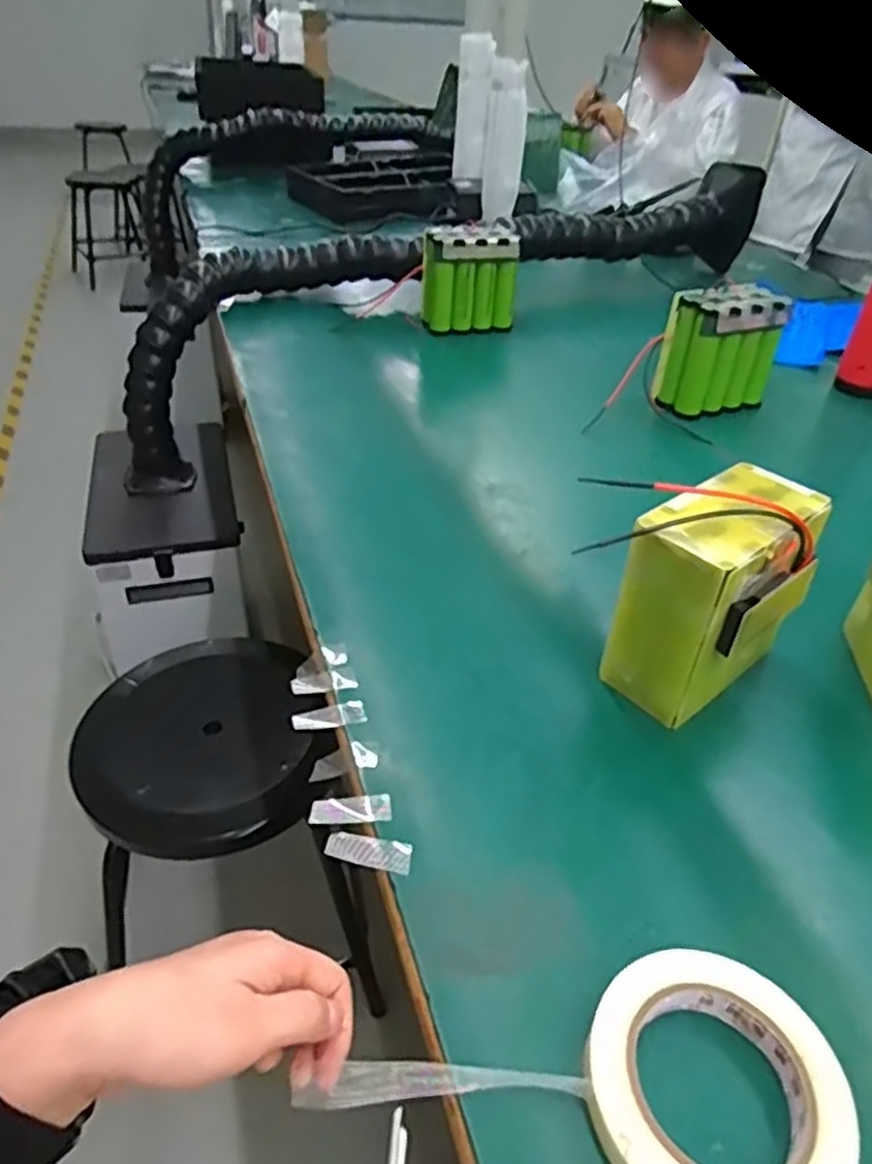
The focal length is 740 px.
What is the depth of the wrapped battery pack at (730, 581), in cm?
54.6
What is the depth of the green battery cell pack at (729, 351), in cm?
98.2
